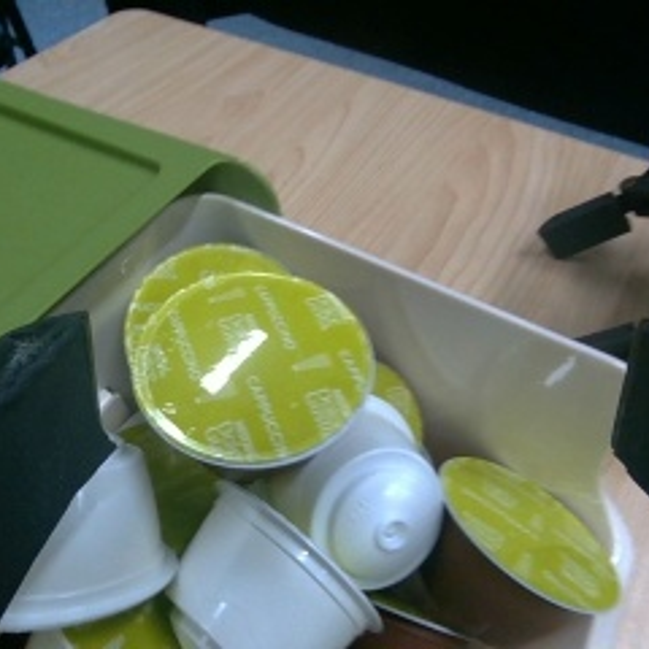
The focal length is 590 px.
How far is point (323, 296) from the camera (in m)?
0.141
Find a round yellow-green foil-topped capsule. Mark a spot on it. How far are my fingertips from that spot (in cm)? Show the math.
Where the fingertips would meet: at (356, 358), depth ~ 11.2 cm
Round yellow-green foil-topped capsule: at (252, 377), depth ~ 12.4 cm
Ahead = object depth - fingertip depth = 12.4 - 11.2 = 1.2 cm
Right of the fingertips ~ -2.1 cm
Down from the fingertips ~ 0.5 cm
Straight-line distance = sqrt(ahead**2 + right**2 + down**2) = sqrt(1.2**2 + (-2.1)**2 + 0.5**2) = 2.5 cm
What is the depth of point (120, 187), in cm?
15.8
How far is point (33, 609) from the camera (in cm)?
10.9
